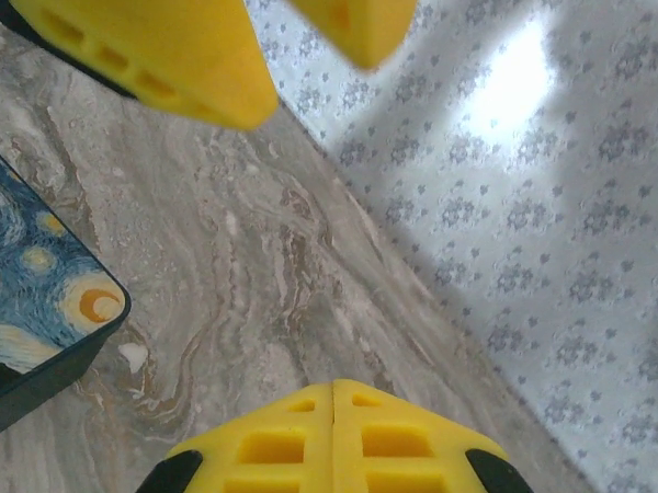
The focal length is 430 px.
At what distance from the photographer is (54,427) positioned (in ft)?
0.786

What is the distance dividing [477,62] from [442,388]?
0.406 metres

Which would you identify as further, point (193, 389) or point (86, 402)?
point (193, 389)

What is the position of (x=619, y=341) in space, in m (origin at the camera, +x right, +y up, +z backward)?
(0.352, -0.115, -0.517)

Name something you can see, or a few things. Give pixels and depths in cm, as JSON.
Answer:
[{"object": "box", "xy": [31, 296], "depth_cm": 20.1}]

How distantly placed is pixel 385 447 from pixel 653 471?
642 mm

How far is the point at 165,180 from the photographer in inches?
16.48

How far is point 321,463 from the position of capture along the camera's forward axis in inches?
2.39

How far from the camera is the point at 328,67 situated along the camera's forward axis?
0.657 m

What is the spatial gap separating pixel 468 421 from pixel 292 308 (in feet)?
0.804

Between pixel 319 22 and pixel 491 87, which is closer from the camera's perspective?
pixel 319 22

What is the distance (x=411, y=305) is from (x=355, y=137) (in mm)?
270

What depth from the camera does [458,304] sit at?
616mm

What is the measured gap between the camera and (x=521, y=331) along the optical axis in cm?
57.7

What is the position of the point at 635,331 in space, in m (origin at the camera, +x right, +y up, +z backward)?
(0.364, -0.101, -0.506)

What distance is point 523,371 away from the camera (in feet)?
1.918

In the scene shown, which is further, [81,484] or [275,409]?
[81,484]

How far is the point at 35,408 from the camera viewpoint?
23.8cm
